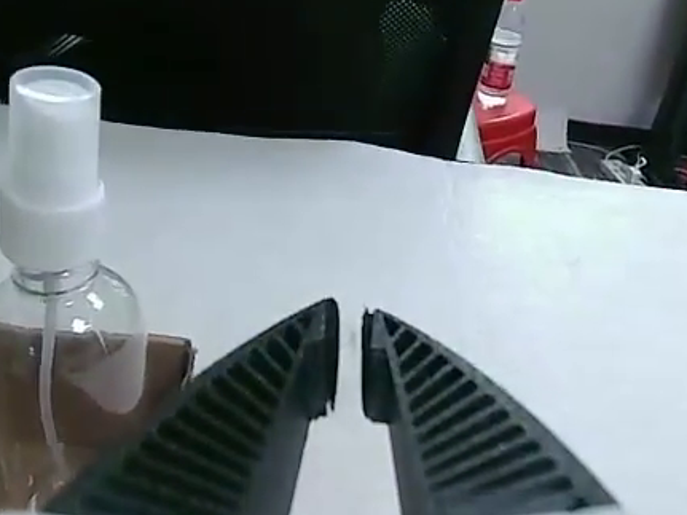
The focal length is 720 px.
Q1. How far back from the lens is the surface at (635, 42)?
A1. 198.6 centimeters from the camera.

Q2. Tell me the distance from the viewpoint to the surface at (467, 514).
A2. About 8.6 centimeters.

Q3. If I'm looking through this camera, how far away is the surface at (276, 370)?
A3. Close to 11.6 centimeters.

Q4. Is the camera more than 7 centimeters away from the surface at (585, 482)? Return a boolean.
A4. True

